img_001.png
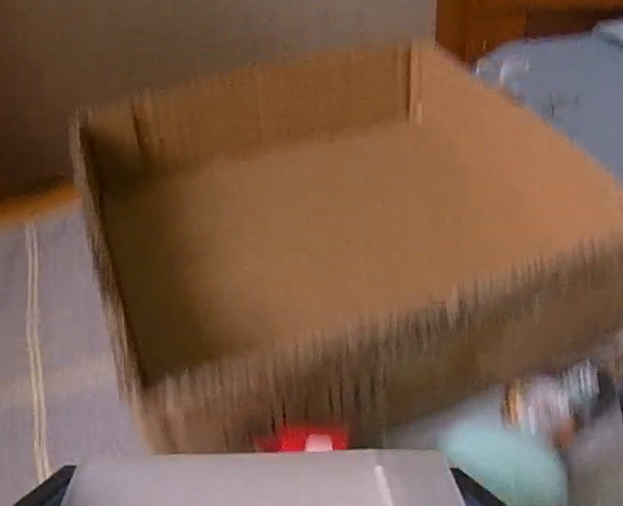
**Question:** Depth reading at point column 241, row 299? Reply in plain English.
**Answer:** Point column 241, row 299 appears at a camera distance of 0.348m.

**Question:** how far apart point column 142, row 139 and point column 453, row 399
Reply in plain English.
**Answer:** A string stretched from point column 142, row 139 to point column 453, row 399 would measure 0.261m.

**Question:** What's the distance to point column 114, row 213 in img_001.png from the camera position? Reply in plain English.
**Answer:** Point column 114, row 213 in img_001.png has a depth from the camera of 0.411m.

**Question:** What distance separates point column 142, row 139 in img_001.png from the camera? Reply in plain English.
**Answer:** The range from the camera to point column 142, row 139 in img_001.png is 0.422m.

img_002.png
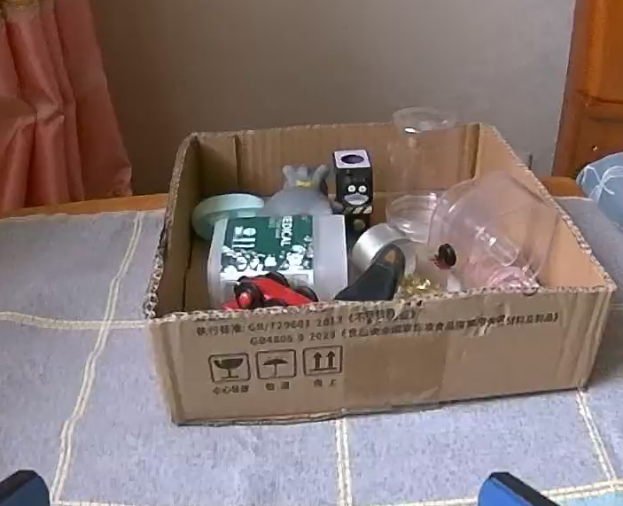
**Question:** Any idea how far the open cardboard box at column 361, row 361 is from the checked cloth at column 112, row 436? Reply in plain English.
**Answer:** Straight-line distance, the open cardboard box at column 361, row 361 to the checked cloth at column 112, row 436: 0.145m.

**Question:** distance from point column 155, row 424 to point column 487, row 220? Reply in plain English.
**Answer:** Measured in 3D, the distance from point column 155, row 424 to point column 487, row 220 is 0.232m.

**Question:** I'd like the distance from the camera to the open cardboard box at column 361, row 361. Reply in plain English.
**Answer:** The camera sees the open cardboard box at column 361, row 361 at a depth of 0.339m.

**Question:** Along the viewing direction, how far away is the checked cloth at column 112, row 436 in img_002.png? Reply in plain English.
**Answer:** The depth at the checked cloth at column 112, row 436 in img_002.png is 0.348m.

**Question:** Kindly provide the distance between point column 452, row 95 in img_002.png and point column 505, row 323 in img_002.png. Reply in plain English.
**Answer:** The straight-line distance between point column 452, row 95 in img_002.png and point column 505, row 323 in img_002.png is 0.793m.

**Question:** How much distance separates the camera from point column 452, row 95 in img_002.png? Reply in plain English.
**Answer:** Point column 452, row 95 in img_002.png has a depth from the camera of 1.058m.

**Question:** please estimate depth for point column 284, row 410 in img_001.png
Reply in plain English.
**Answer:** The depth of point column 284, row 410 in img_001.png is 0.244m.

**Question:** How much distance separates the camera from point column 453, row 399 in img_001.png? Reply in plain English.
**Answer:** The depth at point column 453, row 399 in img_001.png is 0.289m.

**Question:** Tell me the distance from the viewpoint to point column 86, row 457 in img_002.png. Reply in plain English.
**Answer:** The distance between the lens and point column 86, row 457 in img_002.png is 0.335m.

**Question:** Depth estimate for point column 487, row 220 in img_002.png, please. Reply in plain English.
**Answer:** Looking through the camera, point column 487, row 220 in img_002.png is about 0.396m away.

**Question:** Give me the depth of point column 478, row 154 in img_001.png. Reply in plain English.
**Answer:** The camera's distance to point column 478, row 154 in img_001.png comes out to 0.429m.

